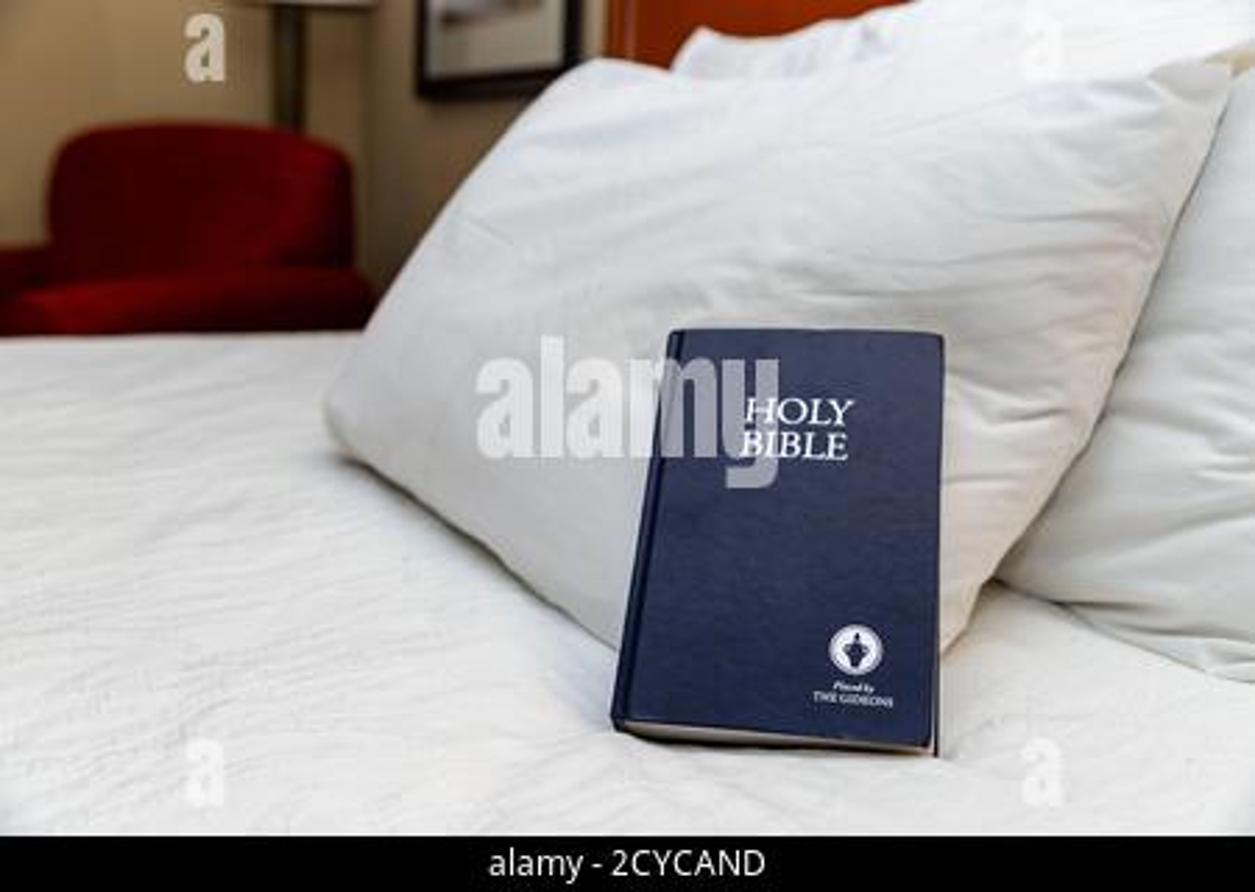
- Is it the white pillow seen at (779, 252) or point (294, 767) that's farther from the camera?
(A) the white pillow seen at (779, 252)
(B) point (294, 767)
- A
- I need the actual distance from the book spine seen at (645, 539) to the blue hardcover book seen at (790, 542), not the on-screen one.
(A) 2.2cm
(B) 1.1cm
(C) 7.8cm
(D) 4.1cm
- C
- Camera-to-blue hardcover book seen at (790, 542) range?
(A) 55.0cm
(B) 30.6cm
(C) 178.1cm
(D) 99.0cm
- D
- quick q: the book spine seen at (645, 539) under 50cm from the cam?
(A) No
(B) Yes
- A
